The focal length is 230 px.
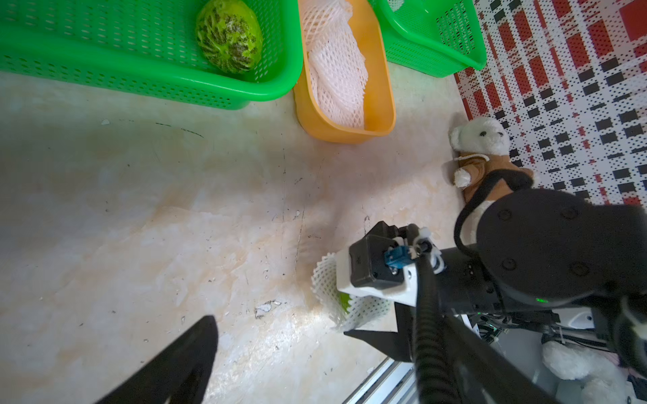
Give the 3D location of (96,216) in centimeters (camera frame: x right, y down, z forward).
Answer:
(-21.5, 1.5, 21.1)

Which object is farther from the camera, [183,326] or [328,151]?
[328,151]

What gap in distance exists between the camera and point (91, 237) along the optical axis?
0.21m

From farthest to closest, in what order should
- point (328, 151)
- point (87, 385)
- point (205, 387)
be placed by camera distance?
point (328, 151) → point (87, 385) → point (205, 387)

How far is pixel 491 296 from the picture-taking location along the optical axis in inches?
7.28

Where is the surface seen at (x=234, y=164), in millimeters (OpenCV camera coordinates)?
(-117, -41, 286)

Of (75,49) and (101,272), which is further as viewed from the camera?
(101,272)

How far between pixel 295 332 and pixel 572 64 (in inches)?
31.11

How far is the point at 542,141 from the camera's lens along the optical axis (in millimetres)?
595

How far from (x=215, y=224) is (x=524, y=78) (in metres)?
0.79

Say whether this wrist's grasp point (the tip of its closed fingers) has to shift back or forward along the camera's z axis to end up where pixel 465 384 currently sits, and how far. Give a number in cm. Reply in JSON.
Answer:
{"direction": "back", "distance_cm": 2.1}

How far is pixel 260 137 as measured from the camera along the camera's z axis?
312mm

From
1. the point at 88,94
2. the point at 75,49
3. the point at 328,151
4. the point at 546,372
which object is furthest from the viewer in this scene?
the point at 546,372

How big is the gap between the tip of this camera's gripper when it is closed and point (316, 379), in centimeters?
25.8

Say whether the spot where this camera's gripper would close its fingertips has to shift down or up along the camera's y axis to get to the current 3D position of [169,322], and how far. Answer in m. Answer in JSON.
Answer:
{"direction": "down", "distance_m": 0.063}

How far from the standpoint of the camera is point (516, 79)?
23.78 inches

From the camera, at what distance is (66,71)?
0.19m

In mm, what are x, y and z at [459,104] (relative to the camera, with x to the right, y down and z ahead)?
(383, -258, 655)

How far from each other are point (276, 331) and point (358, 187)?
0.24 m

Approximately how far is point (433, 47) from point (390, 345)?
0.48 meters

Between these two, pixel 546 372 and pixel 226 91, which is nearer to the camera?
pixel 226 91

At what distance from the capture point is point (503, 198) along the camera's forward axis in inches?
5.73

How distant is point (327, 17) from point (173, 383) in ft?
1.27

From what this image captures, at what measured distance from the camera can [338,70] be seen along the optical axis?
0.31 meters

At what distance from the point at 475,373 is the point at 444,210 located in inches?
19.52

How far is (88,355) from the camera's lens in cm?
19.3

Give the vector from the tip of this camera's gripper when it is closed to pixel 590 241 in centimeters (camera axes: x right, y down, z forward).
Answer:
(13.6, -3.0, 2.2)
